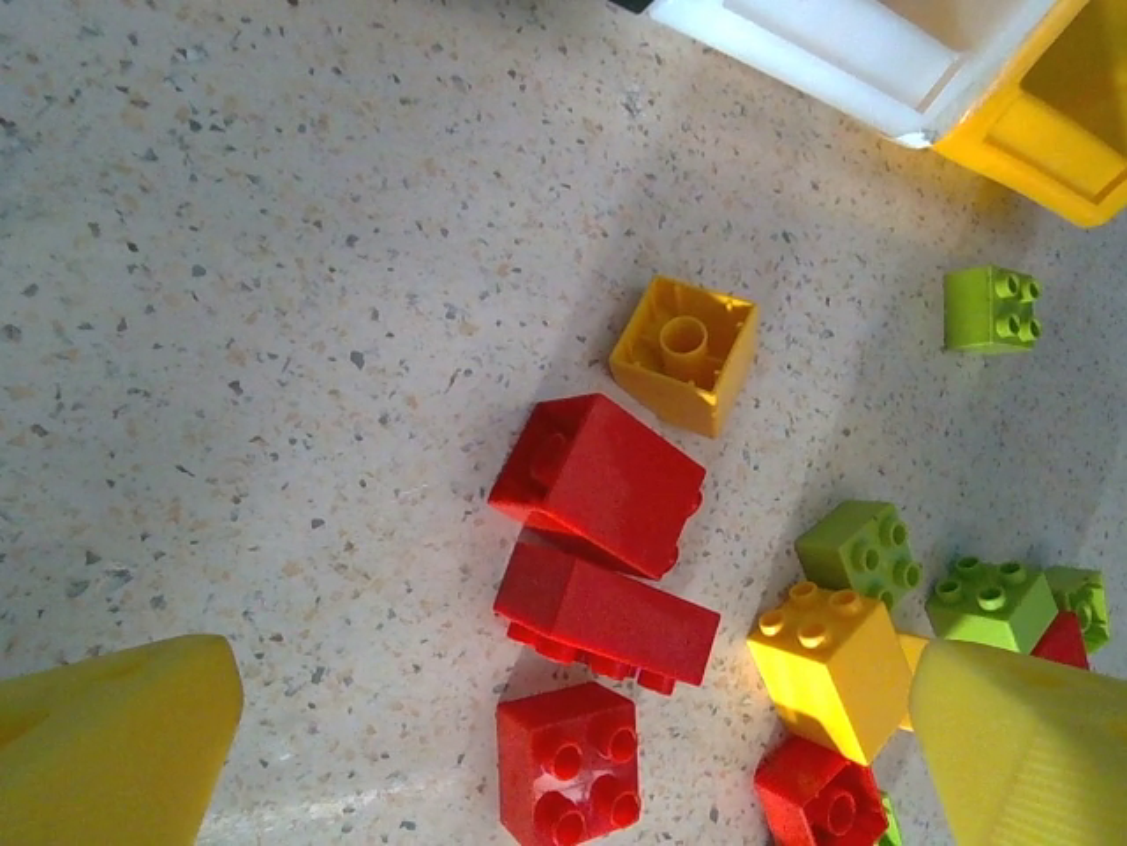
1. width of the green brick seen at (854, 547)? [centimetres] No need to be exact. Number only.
4
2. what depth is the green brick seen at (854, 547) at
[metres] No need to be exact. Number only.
0.22
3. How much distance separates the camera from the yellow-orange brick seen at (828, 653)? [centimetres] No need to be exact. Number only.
20
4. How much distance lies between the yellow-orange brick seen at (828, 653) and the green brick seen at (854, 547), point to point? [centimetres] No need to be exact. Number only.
4
